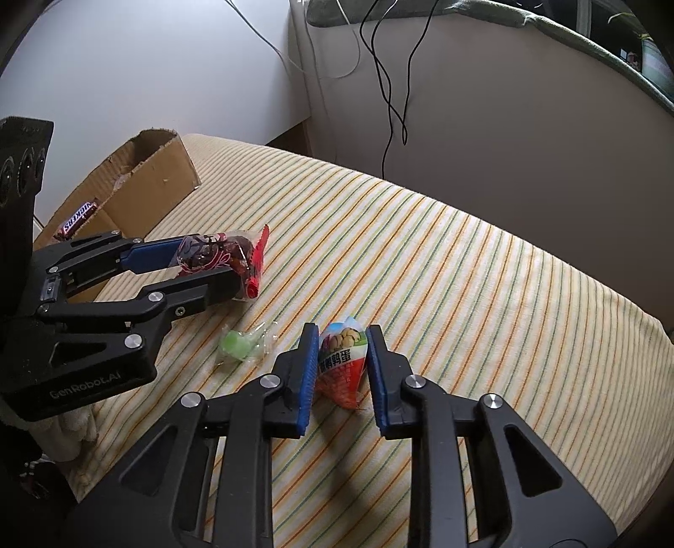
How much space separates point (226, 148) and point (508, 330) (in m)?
0.336

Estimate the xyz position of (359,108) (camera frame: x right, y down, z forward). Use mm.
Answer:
(48, -343, 489)

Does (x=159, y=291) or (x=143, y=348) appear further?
(x=159, y=291)

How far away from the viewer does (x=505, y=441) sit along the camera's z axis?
1.85 inches

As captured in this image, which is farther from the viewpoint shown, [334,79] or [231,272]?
[334,79]

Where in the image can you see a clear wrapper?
(238, 345)

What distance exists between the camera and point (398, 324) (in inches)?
5.34

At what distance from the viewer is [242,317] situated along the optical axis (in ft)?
0.484

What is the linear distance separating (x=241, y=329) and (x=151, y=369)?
76mm

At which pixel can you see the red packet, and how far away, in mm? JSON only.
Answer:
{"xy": [214, 253], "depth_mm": 129}

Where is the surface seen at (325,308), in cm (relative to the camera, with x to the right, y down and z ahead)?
(-0.7, 2.4, 14.6)

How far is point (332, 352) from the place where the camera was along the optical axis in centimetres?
10.7

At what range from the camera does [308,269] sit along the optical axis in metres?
0.162

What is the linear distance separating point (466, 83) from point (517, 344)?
0.412m

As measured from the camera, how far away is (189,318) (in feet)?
0.494

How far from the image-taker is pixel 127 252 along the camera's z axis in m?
0.114

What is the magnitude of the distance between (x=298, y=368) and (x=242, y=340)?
56mm

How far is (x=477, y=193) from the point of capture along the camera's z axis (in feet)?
1.491
